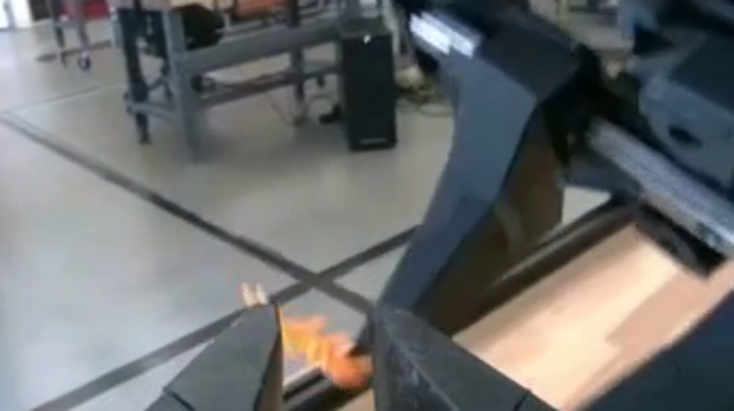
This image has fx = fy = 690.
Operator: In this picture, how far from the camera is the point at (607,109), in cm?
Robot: 16.6
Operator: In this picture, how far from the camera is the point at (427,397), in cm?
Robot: 7.8
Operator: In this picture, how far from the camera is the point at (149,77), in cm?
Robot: 411.4
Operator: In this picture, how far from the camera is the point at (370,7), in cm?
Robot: 443.8
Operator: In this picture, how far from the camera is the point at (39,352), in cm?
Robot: 201.5
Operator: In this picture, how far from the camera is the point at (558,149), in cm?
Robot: 16.6
